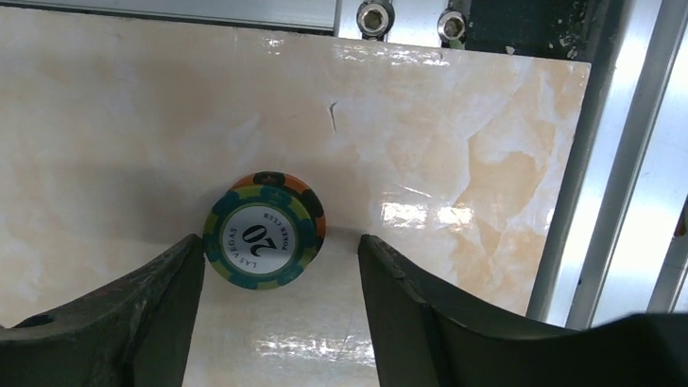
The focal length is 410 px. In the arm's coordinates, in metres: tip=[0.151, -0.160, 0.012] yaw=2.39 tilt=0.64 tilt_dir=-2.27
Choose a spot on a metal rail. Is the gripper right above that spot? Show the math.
Metal rail: at (611, 127)
Where the gripper would land: (283, 242)
Error right in the picture ≈ 0.113 m
Error up in the picture ≈ 0.043 m
Picture right, in the arm's axes = (cos(yaw), sin(yaw)) = (cos(2.39), sin(2.39)) = (-0.731, 0.683)
Picture up, in the arm's axes = (-sin(yaw), cos(yaw)) = (-0.683, -0.731)
Move = error right * picture right + error up * picture up = 0.113 * (-0.731, 0.683) + 0.043 * (-0.683, -0.731) = (-0.112, 0.046) m
Goal = tip + move = (0.151, -0.160) + (-0.112, 0.046) = (0.039, -0.114) m
Length of the move = sqrt((-0.112)^2 + 0.046^2) = 0.121 m
Lined up (within 0.02 m)? 0.121 >= 0.02, so no
